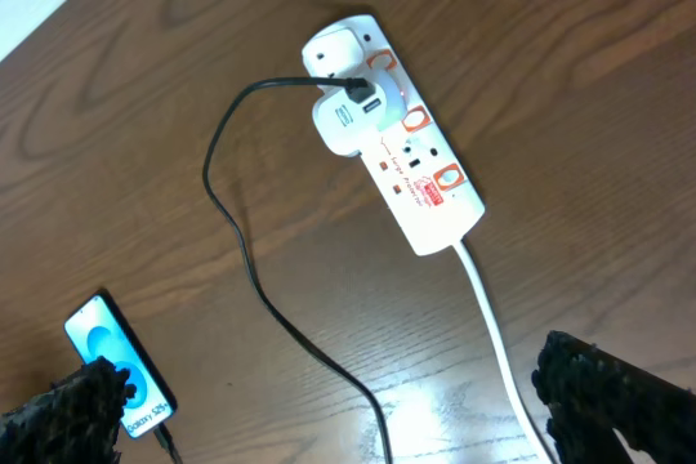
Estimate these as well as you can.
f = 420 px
How far past the fingertips, in the pointing direction, is the white plug near (346,119)? Round it.
25 cm.

Which way is the white plug near (346,119) from the fingertips, left or right, and how far? Round it.
Right by 2 cm.

would 10 cm of forward travel leave the gripper short of the socket near (414,169)
True or false?
True.

For alignment with the socket near (414,169), is a rightward move of the end effector required? True or false?
True.

